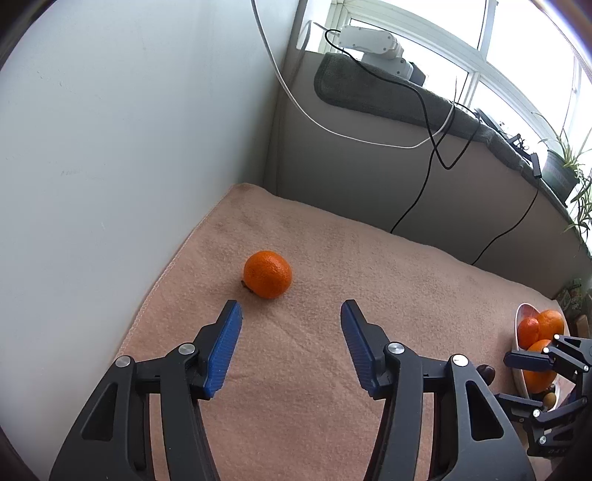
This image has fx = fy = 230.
Q: Distance between the mandarin at <268, 273> and the surface at <128, 107> please
A: 13.5 centimetres
Q: Taking depth into account, what's the distance between the surface at <369, 404> and the surface at <248, 177>?
A: 30.9 centimetres
Q: From where the camera sits, does the mandarin at <268, 273> lie nearer than the surface at <382, 247>?
A: yes
Q: Next: the surface at <184, 88> or the surface at <388, 205>, which is closer to the camera?
A: the surface at <184, 88>
Q: Distance of the surface at <248, 177> from the lens?
A: 31.7 centimetres
Q: How far into the scene is the surface at <369, 404>, counting from the camera?
A: 12.4 centimetres
